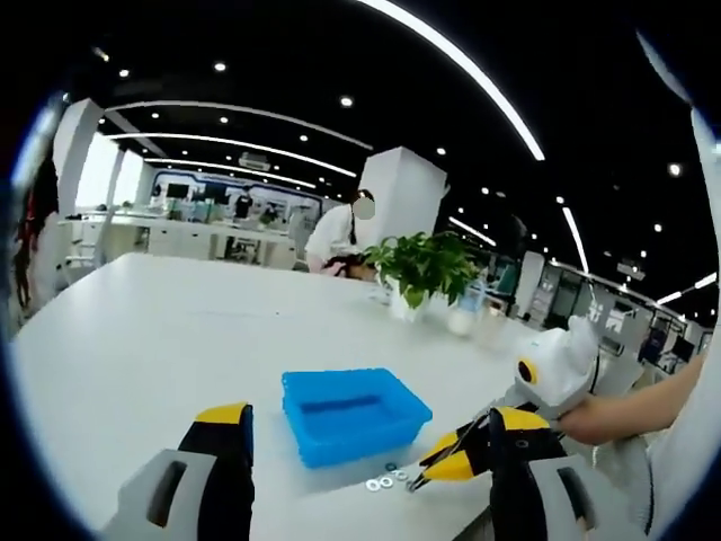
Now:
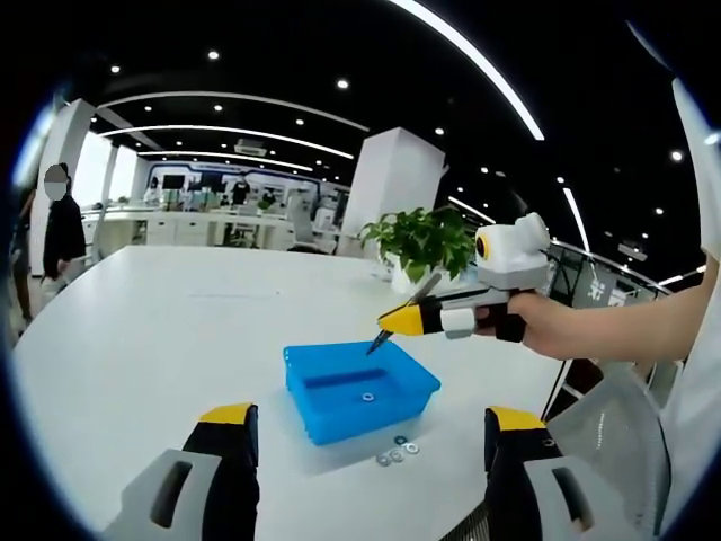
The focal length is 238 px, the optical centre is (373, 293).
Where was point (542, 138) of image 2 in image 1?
[542, 157]
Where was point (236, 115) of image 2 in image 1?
[241, 128]
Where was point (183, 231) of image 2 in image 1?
[185, 241]
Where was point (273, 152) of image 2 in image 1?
[277, 167]
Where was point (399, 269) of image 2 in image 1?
[398, 294]
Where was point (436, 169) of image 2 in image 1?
[437, 190]
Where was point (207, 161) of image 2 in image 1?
[212, 173]
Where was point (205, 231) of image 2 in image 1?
[207, 243]
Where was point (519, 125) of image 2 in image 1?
[520, 145]
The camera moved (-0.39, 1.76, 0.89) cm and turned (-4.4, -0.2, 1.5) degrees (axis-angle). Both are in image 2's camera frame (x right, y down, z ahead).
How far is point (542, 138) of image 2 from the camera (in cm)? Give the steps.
Same point in image 1: (542, 157)
Lens distortion: too large to triangulate
Estimated depth ≈ 163.7 cm
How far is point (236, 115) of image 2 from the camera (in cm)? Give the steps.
Same point in image 1: (241, 128)
Lens distortion: too large to triangulate
Estimated depth ≈ 285.9 cm
